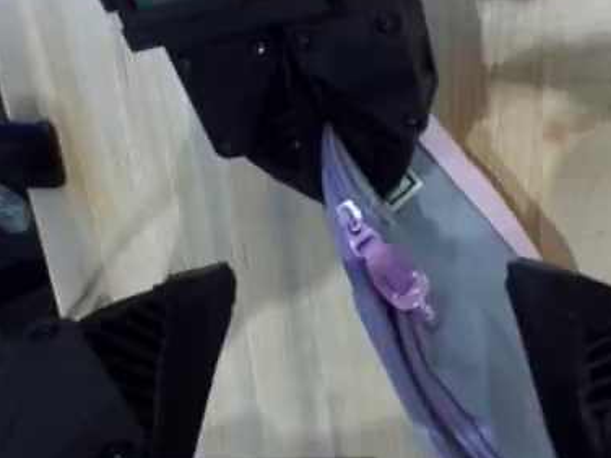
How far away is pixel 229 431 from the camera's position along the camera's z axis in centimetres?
44.3

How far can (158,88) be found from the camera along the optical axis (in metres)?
0.377

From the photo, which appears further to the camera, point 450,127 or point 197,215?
point 197,215

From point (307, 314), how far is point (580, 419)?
0.270m

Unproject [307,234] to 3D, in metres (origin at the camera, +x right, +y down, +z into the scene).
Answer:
(0.002, 0.004, 0.361)

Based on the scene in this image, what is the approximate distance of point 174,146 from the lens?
0.385m

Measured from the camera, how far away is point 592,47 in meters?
0.264

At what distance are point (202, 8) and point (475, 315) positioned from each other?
0.546 ft

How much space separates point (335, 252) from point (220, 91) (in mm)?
158

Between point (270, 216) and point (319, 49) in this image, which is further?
point (270, 216)

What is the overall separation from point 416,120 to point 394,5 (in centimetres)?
4.2

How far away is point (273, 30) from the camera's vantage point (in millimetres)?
201

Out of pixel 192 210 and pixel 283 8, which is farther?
pixel 192 210

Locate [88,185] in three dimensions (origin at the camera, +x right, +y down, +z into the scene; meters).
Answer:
(-0.147, -0.029, 0.427)

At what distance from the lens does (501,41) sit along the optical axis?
0.281 meters

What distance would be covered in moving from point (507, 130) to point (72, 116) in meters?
0.283

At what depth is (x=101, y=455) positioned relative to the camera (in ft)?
0.367

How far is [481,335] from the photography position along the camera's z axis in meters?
0.256

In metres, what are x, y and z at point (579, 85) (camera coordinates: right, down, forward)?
(0.129, -0.068, 0.270)

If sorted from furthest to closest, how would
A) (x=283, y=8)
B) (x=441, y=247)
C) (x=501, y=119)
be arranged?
(x=501, y=119)
(x=441, y=247)
(x=283, y=8)

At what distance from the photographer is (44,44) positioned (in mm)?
405

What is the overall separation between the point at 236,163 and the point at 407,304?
0.572 ft

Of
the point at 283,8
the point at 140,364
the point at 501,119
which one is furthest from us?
the point at 501,119
